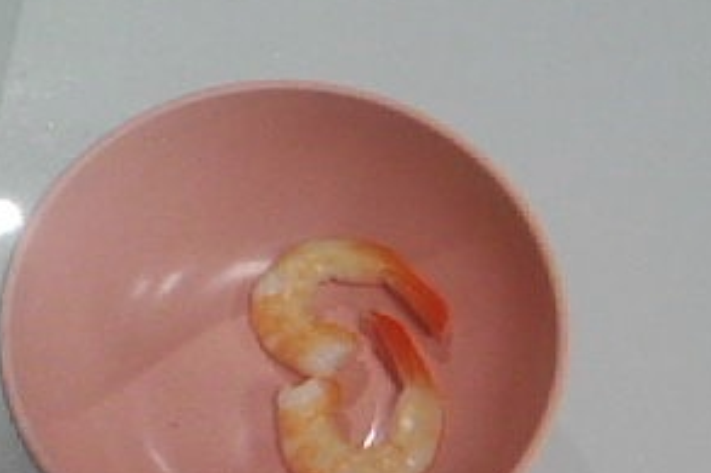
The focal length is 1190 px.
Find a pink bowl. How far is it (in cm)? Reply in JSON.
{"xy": [141, 382], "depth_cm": 33.0}
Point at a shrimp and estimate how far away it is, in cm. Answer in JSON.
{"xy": [336, 471], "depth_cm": 31.4}
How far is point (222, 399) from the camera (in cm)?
33.2
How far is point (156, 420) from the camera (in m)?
0.33
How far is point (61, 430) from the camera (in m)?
0.29
